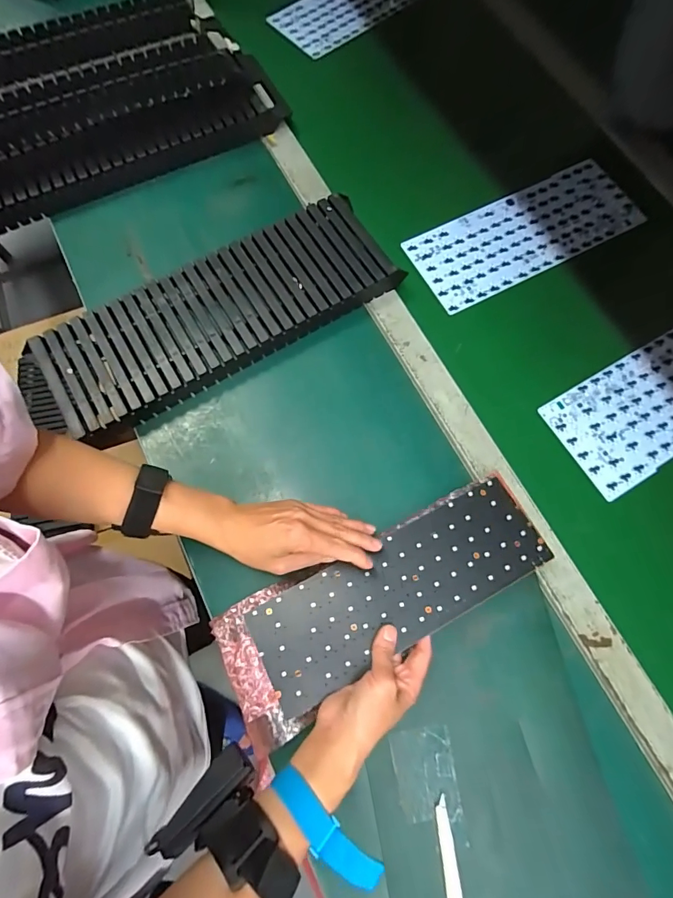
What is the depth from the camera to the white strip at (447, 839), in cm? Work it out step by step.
Edge pixels: (439, 797), (454, 897)
True size across the view ≈ 8.5 cm
Size in pixels = √((454 - 439)² + (897 - 797)²) = 101 px
Focal length ≈ 430 px
Depth = focal length · true size / size in pixels = 430 · 8.5 / 101 = 36.2 cm
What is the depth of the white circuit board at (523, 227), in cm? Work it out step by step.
Edge pixels: (424, 281), (620, 187)
True size across the view ≈ 28.5 cm
Size in pixels = √((620 - 424)² + (281 - 187)²) = 217 px
Depth = focal length · true size / size in pixels = 430 · 28.5 / 217 = 56.5 cm
